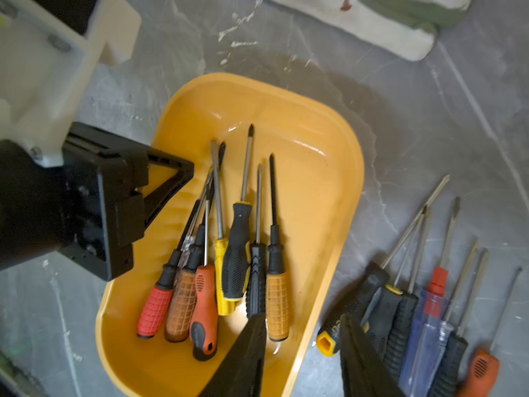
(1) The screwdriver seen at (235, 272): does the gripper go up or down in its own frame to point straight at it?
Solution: down
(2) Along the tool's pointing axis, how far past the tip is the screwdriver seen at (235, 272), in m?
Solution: 0.087
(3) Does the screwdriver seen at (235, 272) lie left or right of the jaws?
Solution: left
